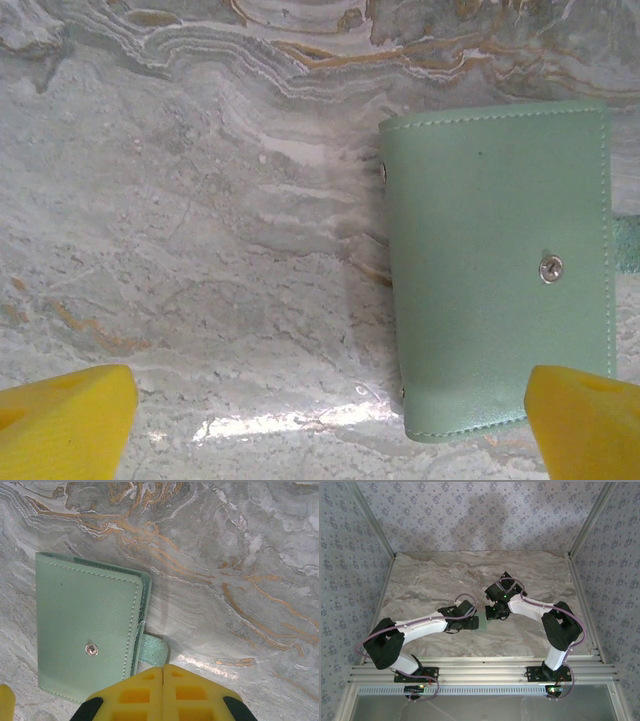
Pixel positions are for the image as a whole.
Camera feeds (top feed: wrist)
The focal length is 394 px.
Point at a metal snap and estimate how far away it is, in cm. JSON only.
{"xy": [549, 268], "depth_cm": 12.5}
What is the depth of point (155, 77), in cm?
12.8
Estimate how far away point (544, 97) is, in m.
0.14
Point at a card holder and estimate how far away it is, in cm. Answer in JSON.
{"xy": [495, 271], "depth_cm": 12.2}
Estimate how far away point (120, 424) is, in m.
0.09
